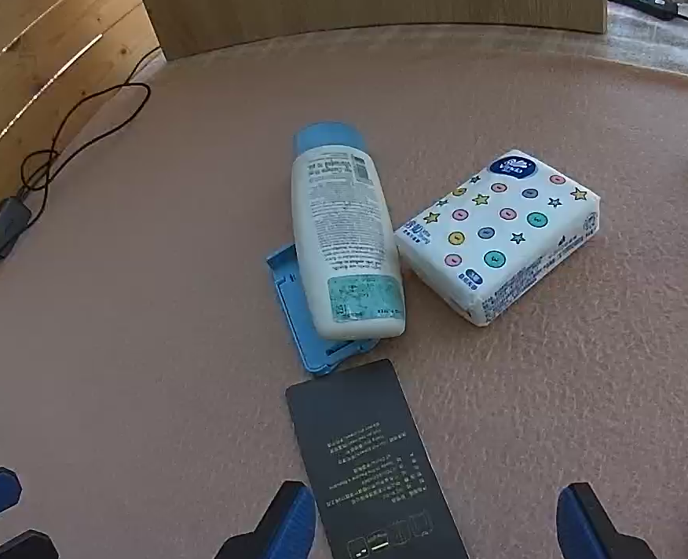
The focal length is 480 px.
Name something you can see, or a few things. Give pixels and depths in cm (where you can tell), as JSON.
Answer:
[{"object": "patterned tissue pack", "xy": [499, 234], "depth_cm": 18.4}, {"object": "white lotion bottle", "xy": [345, 238], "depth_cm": 21.1}, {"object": "light-blue phone case", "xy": [306, 324]}, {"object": "pink felt-covered counter", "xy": [589, 81], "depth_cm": 26.5}, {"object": "dark printed card", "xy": [377, 481], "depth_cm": 17.3}]

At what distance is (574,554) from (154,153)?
452 mm

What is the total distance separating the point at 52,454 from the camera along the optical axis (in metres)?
0.264

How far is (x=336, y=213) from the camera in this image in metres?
0.221

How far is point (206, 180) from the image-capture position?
13.81 inches

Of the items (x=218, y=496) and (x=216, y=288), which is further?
(x=216, y=288)

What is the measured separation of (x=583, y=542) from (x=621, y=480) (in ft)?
0.246

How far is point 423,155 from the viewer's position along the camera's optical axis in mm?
272

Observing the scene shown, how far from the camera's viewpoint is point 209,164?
0.364 metres

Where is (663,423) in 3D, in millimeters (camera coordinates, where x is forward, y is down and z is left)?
(142, 49, -115)

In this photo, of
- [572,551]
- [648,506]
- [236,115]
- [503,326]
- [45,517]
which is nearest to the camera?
[572,551]

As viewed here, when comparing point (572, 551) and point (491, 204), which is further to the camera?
point (491, 204)

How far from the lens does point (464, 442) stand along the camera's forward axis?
6.68 inches

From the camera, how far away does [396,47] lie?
37.2 centimetres

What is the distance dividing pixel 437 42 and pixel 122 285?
29.8 cm

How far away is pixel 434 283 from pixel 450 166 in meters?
0.095

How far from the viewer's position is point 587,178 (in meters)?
0.220

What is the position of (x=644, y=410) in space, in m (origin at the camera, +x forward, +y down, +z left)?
(0.148, 0.045, -0.109)
